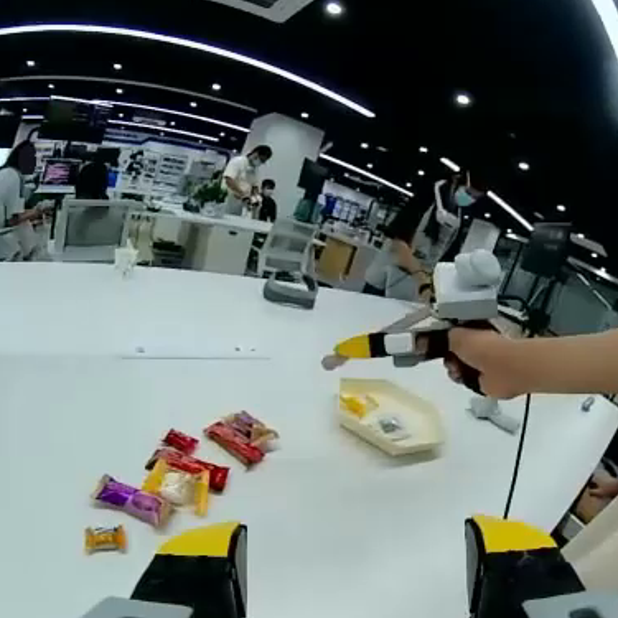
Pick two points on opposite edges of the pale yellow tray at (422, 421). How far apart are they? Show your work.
Real size ≈ 20.2 cm
Opposite edges: (339, 390), (440, 444)
Size in pixels = √((440 − 339)² + (444 − 390)²) = 115 px
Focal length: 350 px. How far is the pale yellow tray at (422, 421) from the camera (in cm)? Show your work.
Distance = focal length × real size ÷ size in pixels = 350 × 20.2 ÷ 115 = 61.5 cm
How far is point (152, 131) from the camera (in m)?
4.379
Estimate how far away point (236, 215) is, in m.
3.557
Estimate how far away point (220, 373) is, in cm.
57.0
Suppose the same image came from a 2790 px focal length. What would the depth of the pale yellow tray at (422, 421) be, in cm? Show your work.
Distance = focal length × real size ÷ size in pixels = 2790 × 20.2 ÷ 115 = 490.1 cm
